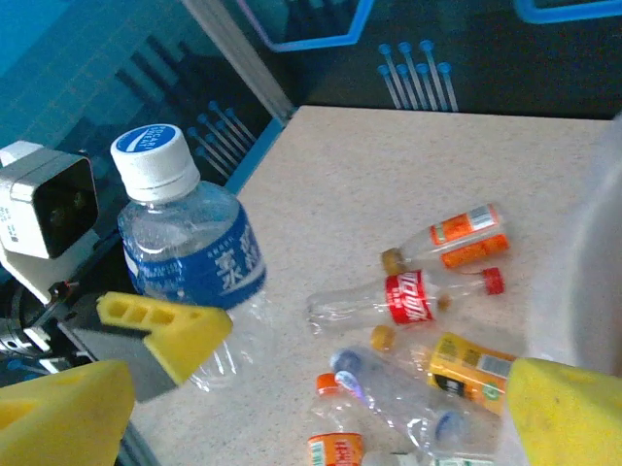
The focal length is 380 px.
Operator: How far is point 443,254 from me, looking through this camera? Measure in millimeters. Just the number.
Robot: 453
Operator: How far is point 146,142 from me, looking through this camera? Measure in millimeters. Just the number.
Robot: 170
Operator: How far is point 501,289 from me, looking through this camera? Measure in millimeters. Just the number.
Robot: 412
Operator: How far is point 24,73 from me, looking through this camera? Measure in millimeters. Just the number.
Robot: 576
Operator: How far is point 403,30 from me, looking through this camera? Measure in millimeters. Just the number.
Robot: 550
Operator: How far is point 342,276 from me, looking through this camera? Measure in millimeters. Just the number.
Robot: 569
